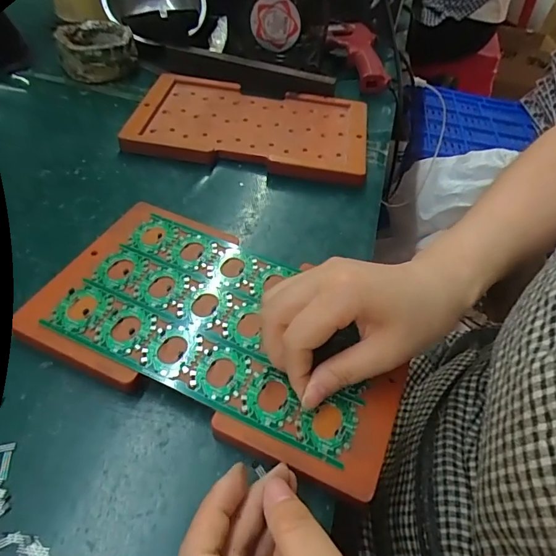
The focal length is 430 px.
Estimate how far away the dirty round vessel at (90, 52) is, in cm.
51.0
